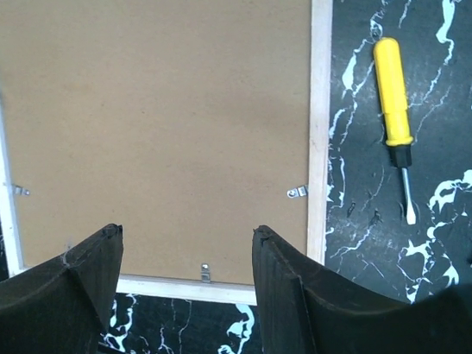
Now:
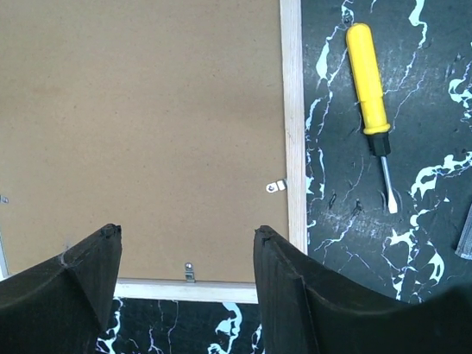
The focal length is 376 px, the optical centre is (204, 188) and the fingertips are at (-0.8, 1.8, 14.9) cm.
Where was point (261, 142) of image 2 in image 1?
[284, 148]
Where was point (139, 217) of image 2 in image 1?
[159, 215]
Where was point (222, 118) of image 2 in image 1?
[247, 123]
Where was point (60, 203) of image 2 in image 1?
[81, 198]
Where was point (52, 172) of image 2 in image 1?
[75, 167]
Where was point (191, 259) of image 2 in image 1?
[208, 260]
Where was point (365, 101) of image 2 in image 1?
[389, 113]
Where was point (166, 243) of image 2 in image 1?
[185, 242]
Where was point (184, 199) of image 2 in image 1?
[204, 201]
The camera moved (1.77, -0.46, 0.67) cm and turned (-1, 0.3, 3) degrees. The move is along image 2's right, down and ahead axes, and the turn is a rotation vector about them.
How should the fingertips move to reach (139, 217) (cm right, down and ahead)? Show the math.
Same point in image 1: (159, 215)
Lens distortion: small
With the camera's turn undone = (159, 215) rotated by (1, -0.3, -3) degrees = (158, 211)
Parallax in x = 158 − 139 = 19 px
Pixels from centre = 158 − 204 = -46 px
Depth = (focal length × move right − pixels from centre × move ahead) ÷ parallax = (376 × 1.77 − (-46) × 0.67) ÷ 19 = (665.52 − (-30.82)) ÷ 19 = 696.34 ÷ 19 = 36.6 cm
Right of the camera = (x − centre x) × depth ÷ focal length = (139 − 204) × 36.6 ÷ 376 = -6.3 cm
Down from the camera = (y − centre y) × depth ÷ focal length = (217 − 188) × 36.6 ÷ 376 = 2.8 cm
Offset = (right, down, depth) − fingertips = (-6.3, 2.8, 36.6) − (-0.8, 1.8, 14.9) = (-5.5, 1.0, 21.7) cm
If I closed now, would that point be between the fingertips? no
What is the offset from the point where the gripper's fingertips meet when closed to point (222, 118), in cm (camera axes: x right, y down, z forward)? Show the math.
Same point in image 1: (247, 123)
Lens distortion: small
With the camera's turn undone = (247, 123) rotated by (1, -0.3, -3) degrees = (242, 114)
Parallax in x = 242 − 222 = 20 px
Pixels from centre = 242 − 204 = 38 px
Depth = (focal length × move right − pixels from centre × move ahead) ÷ parallax = (376 × 1.77 − 38 × 0.67) ÷ 20 = (665.52 − 25.46) ÷ 20 = 640.06 ÷ 20 = 32.0 cm
Right of the camera = (x − centre x) × depth ÷ focal length = (222 − 204) × 32.0 ÷ 376 = 1.5 cm
Down from the camera = (y − centre y) × depth ÷ focal length = (118 − 188) × 32.0 ÷ 376 = -6.0 cm
Offset = (right, down, depth) − fingertips = (1.5, -6.0, 32.0) − (-0.8, 1.8, 14.9) = (2.3, -7.8, 17.1) cm
If I closed now, would that point be between the fingertips? no
